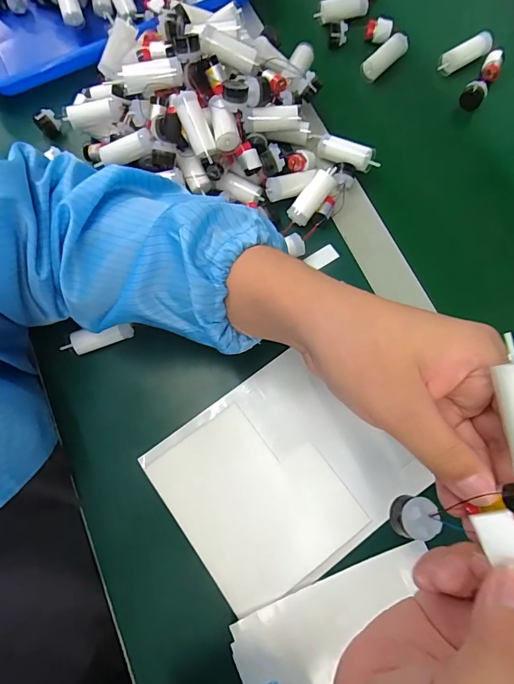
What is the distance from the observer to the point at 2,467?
0.23 metres

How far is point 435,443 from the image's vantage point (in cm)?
18.5

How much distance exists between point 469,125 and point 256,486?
436 mm

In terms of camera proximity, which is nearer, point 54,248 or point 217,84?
point 54,248

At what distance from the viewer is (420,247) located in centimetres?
53.5

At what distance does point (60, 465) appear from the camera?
0.30m

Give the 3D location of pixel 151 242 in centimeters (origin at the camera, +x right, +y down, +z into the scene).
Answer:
(-6.3, -5.9, 24.0)

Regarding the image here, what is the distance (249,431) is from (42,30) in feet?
1.62

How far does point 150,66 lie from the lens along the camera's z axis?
1.094ft

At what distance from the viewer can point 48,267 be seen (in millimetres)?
267

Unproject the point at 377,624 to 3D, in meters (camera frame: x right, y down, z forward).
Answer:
(0.064, 0.150, 0.213)

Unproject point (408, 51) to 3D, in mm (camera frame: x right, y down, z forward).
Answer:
(160, -308, 426)

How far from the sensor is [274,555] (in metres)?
0.30

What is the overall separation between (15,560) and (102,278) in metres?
0.17

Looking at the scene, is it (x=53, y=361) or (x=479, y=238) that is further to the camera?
(x=479, y=238)

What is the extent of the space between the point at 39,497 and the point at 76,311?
0.417 feet

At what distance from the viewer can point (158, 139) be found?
0.34 metres

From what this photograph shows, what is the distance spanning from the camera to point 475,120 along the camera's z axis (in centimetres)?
43.5

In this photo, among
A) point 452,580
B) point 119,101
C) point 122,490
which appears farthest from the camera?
point 119,101

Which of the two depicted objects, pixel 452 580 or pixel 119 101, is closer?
pixel 452 580

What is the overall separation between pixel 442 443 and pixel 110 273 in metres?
0.22

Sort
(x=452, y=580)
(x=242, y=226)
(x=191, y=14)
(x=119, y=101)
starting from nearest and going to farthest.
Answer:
(x=452, y=580)
(x=242, y=226)
(x=119, y=101)
(x=191, y=14)

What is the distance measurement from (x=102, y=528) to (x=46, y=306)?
179mm
